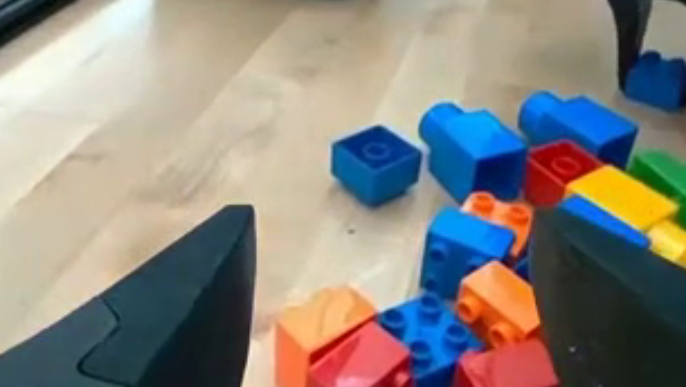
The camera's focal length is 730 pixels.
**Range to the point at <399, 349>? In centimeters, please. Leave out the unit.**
24.3

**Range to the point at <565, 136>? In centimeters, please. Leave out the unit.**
36.1

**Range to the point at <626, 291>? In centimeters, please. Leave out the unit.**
7.8

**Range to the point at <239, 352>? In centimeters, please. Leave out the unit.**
9.6

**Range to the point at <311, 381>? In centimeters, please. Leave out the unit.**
23.9

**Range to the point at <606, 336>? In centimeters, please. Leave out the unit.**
8.4

